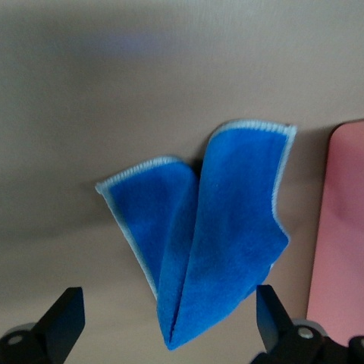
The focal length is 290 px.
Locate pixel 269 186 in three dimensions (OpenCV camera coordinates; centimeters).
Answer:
(6.6, 0.3, 21.9)

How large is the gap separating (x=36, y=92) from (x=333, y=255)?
0.796 ft

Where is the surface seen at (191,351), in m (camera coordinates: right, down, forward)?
(0.011, 0.192, 0.329)

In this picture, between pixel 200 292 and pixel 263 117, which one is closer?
pixel 200 292

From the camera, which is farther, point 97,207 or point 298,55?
point 97,207

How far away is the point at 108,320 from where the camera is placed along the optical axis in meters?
0.29

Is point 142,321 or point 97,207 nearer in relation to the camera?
point 97,207

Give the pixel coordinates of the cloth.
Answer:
(208,226)

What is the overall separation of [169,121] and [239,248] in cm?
10.1

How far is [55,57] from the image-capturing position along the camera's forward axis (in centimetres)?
17.0

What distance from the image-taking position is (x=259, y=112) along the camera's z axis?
199mm

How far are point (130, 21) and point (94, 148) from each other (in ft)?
0.27

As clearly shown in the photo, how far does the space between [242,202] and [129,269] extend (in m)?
0.12

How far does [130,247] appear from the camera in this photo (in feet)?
0.80

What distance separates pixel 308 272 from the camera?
0.28m

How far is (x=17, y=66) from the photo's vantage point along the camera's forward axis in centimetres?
17.0

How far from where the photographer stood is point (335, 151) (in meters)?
0.20

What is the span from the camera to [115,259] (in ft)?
0.82
